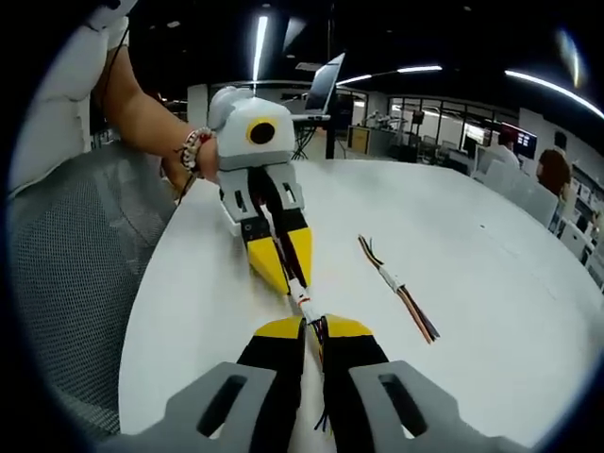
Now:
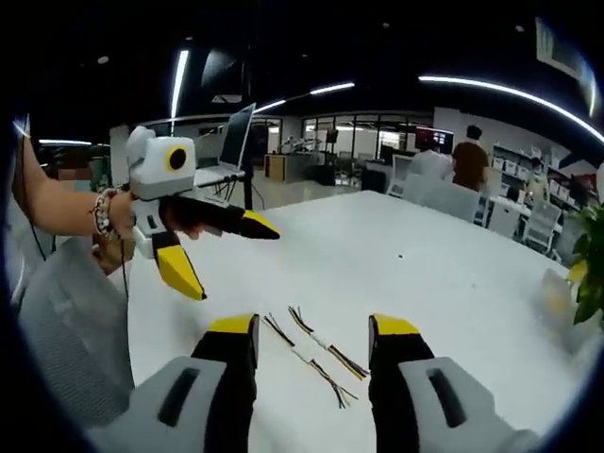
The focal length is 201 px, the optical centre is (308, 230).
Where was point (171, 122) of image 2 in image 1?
[253, 84]
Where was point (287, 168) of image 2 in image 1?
[370, 142]
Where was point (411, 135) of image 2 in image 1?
[496, 134]
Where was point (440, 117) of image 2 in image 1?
[524, 120]
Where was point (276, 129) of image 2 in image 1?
[362, 104]
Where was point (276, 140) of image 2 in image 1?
[362, 114]
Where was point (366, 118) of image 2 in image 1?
[453, 106]
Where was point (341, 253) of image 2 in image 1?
[422, 206]
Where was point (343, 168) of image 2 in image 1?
[426, 153]
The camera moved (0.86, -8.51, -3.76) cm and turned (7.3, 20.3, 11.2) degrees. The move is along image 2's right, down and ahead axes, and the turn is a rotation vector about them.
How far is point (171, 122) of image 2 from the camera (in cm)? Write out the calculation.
Same point in image 1: (253, 84)
Lens distortion: too large to triangulate
Estimated depth ≈ 448.7 cm
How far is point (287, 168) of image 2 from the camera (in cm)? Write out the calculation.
Same point in image 1: (370, 142)
Lens distortion: too large to triangulate
Estimated depth ≈ 505.0 cm
